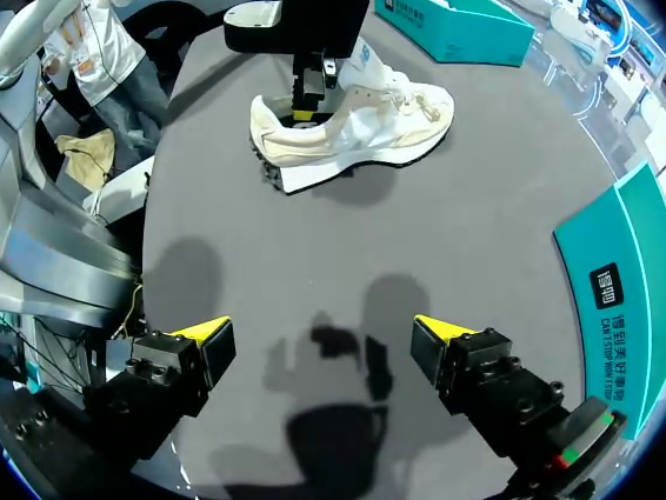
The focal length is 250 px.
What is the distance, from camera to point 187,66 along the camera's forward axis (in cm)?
48.9

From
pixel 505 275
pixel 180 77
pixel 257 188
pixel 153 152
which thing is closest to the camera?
pixel 505 275

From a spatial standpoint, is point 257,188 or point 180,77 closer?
point 257,188

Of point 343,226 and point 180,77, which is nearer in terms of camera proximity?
point 343,226

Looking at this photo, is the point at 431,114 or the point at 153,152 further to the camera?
the point at 153,152

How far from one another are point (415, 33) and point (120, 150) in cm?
177.9

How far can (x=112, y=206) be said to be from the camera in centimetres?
63.5

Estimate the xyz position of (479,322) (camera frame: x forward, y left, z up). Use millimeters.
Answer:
(246, -171, -88)

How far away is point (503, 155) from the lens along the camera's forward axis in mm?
308

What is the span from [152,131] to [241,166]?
47.22 inches

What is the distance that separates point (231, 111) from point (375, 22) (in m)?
0.494

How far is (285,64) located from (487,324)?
1.936 feet

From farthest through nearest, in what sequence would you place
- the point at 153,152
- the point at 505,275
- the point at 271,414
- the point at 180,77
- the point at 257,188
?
1. the point at 153,152
2. the point at 180,77
3. the point at 257,188
4. the point at 505,275
5. the point at 271,414

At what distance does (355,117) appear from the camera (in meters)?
0.236

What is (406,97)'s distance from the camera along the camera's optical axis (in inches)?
9.76

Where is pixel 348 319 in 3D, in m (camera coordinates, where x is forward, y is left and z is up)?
(0.264, -0.018, -0.076)

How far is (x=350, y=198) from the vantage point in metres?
0.307

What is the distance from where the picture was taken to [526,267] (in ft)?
0.841

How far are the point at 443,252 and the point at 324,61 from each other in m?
0.239

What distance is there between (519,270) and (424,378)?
0.596 feet

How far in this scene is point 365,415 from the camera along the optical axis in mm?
229

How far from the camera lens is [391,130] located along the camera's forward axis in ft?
0.874

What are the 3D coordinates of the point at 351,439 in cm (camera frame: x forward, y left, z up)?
(22.1, -2.3, -21.4)
